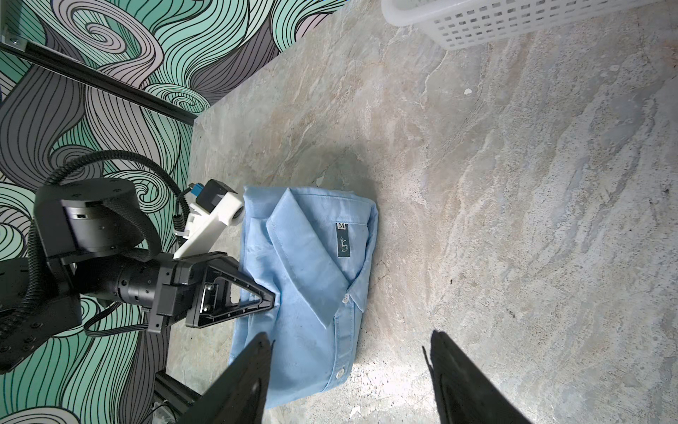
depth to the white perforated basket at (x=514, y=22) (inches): 9.3
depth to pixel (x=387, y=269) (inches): 12.5
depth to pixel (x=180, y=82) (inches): 26.1
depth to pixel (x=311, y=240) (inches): 10.6
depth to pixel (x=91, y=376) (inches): 22.8
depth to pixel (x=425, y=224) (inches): 11.7
